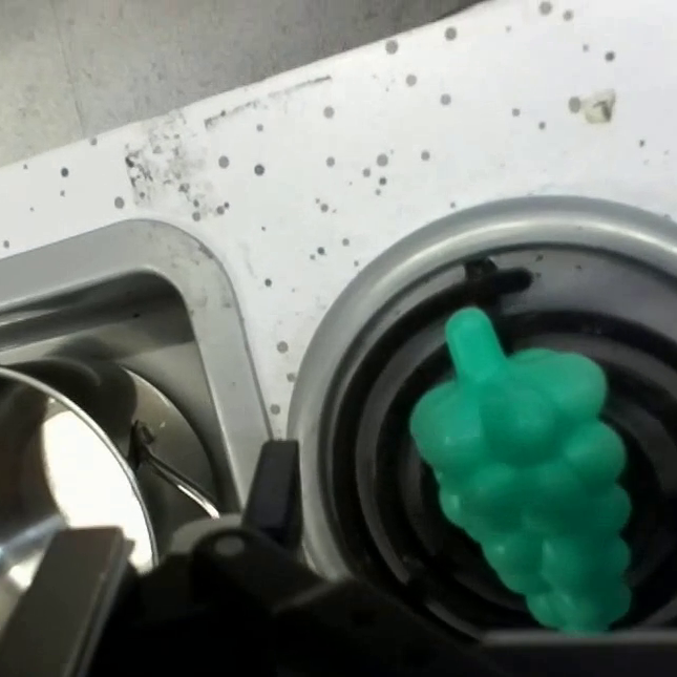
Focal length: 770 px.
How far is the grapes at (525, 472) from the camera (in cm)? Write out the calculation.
Real span ≈ 4.5 cm
Edge pixels: (438, 496), (625, 445)
Apparent span = √((625 - 438)² + (496 - 445)²) = 194 px
Distance from the camera = focal length × real span / apparent span = 770 × 4.5 / 194 = 17.9 cm
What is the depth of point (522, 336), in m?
0.193
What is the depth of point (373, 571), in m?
0.213
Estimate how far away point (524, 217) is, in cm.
19.5
